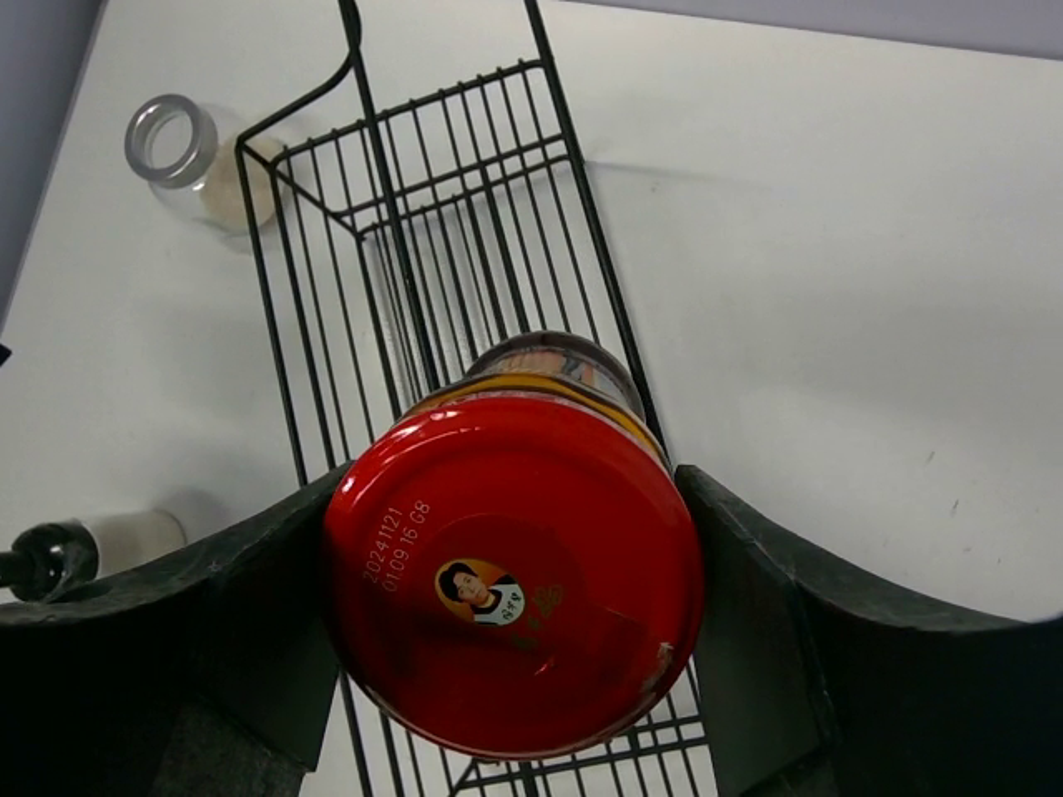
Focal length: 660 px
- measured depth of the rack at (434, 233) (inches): 21.2
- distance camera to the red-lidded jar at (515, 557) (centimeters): 10.9
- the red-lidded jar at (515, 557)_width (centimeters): 6.4
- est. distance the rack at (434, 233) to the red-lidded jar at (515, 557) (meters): 0.467
